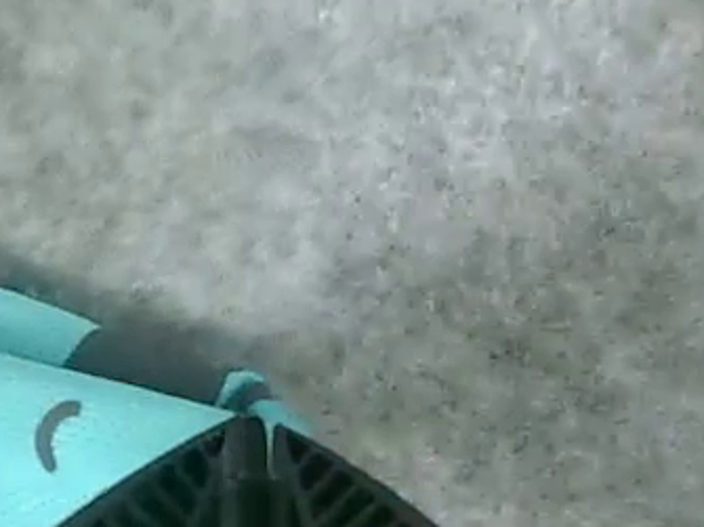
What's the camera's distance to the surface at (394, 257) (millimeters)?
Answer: 143 millimeters
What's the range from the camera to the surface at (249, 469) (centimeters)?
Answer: 11.8 centimeters
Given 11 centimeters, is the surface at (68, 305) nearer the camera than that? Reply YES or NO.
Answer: NO
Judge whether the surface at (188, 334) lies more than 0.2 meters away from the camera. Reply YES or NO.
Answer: NO
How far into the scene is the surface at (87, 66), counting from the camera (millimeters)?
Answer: 134 millimeters
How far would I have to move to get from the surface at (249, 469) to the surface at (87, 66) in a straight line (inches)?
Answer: 2.4 inches
